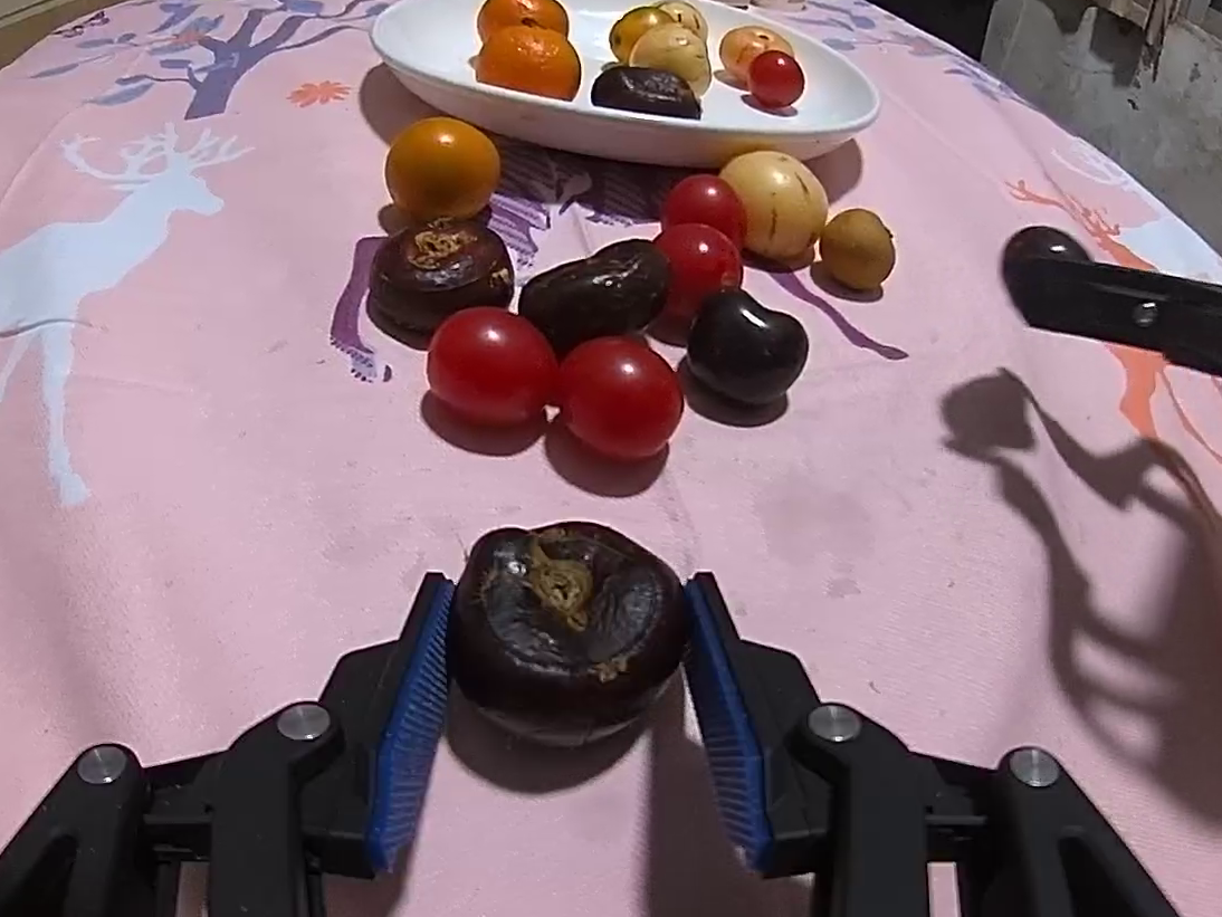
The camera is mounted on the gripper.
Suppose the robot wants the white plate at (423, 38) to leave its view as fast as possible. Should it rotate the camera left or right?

right

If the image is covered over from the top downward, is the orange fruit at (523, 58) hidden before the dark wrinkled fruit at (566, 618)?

yes

